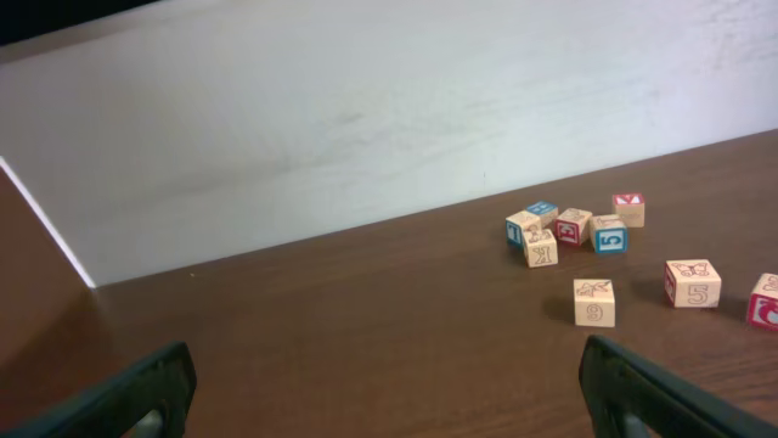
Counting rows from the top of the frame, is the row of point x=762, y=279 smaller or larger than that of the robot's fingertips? smaller
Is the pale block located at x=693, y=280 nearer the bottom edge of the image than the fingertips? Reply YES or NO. NO
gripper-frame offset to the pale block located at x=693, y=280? 24.9 centimeters right / 11.4 centimeters down / 19.6 centimeters forward
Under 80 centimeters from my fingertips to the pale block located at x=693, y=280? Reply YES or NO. YES
